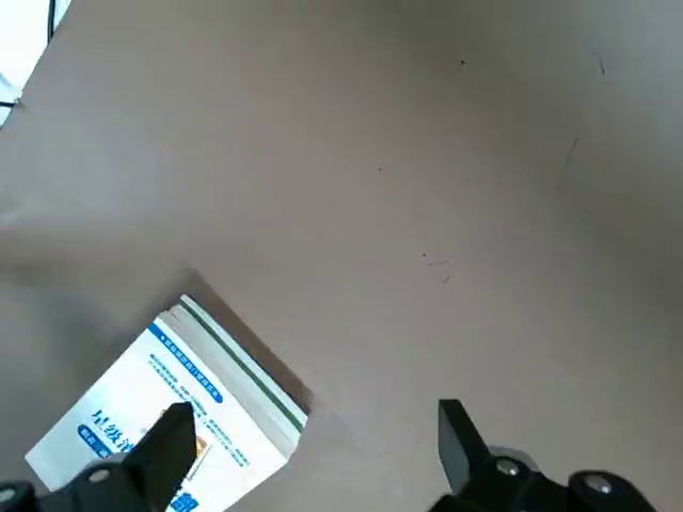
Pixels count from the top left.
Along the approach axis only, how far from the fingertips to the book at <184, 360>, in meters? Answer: 0.195 meters
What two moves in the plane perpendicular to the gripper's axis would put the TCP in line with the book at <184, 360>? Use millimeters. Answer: 130 millimeters left, 57 millimeters down
